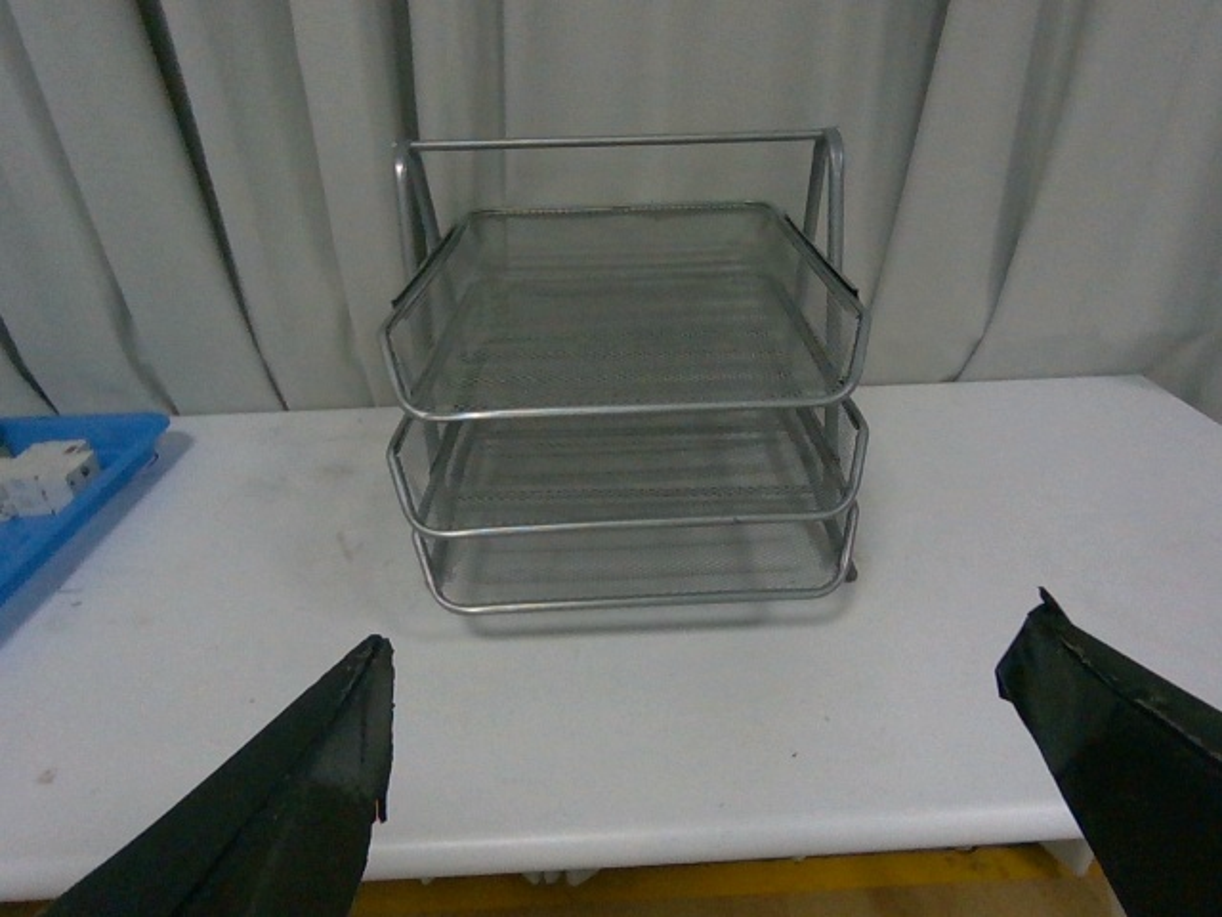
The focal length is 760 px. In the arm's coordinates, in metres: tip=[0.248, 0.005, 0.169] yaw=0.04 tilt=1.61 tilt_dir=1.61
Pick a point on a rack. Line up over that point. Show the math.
Rack: pixel (684, 405)
Where the gripper would land: below the picture
Gap right in the picture ≈ 0.025 m
Gap up in the picture ≈ 0.283 m
Picture right, in the arm's axes = (cos(yaw), sin(yaw)) = (cos(0.04), sin(0.04)) = (0.999, 0.040)
Picture up, in the arm's axes = (-sin(yaw), cos(yaw)) = (-0.040, 0.999)
Move = gap right × picture right + gap up × picture up = 0.025 × (0.999, 0.040) + 0.283 × (-0.040, 0.999) = (0.014, 0.284) m
Goal = tip + move = (0.248, 0.005) + (0.014, 0.284) = (0.262, 0.289) m
Length of the move = √(0.014² + 0.284²) = 0.284 m
Lined up already (within 0.02 m)? 0.284 ≥ 0.02, so no
